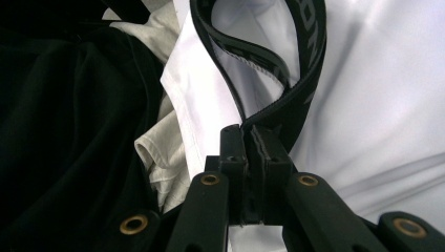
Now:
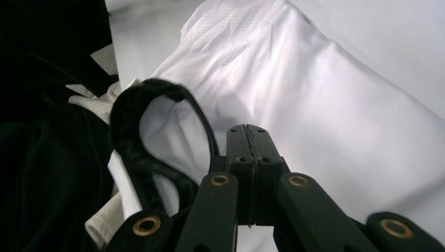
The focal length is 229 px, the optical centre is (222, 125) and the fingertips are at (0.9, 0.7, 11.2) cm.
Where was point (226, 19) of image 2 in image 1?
out of view
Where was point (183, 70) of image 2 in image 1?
out of view
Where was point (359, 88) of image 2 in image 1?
out of view
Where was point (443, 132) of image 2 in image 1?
out of view
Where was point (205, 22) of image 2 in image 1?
out of view
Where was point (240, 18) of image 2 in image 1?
out of view
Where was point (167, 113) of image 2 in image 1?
[241, 7]
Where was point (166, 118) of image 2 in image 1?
[240, 12]
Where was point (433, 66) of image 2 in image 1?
out of view
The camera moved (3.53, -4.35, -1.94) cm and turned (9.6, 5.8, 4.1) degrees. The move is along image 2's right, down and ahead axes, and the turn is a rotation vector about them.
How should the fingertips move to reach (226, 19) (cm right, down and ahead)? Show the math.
Match in image 1: out of view, so can't triangulate
Estimated depth ≈ 19.4 cm
Right of the camera = (x - centre x) × depth / focal length = (226 - 222) × 19.4 / 229 = 0.3 cm
Down from the camera = (y - centre y) × depth / focal length = (19 - 125) × 19.4 / 229 = -9.0 cm
From the fingertips = (right, down, depth) - fingertips = (0.3, -9.0, 19.4) - (0.9, 0.7, 11.2) = (-0.6, -9.7, 8.2) cm
Would closing now pinch that exact spot? no
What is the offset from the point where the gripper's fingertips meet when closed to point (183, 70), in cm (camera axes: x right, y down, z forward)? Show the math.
Match in image 1: out of view, so can't triangulate
Estimated depth ≈ 20.6 cm
Right of the camera = (x - centre x) × depth / focal length = (183 - 222) × 20.6 / 229 = -3.5 cm
Down from the camera = (y - centre y) × depth / focal length = (70 - 125) × 20.6 / 229 = -4.9 cm
From the fingertips = (right, down, depth) - fingertips = (-3.5, -4.9, 20.6) - (0.9, 0.7, 11.2) = (-4.4, -5.6, 9.4) cm
Would closing now pinch that exact spot? no
